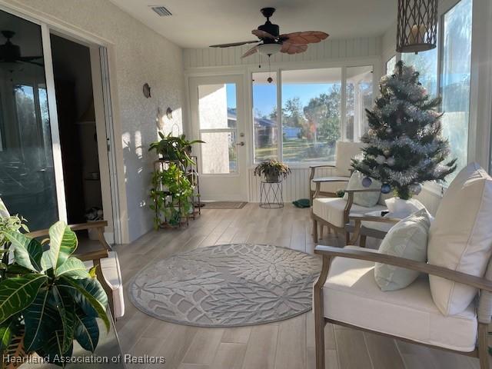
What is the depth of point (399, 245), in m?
1.695
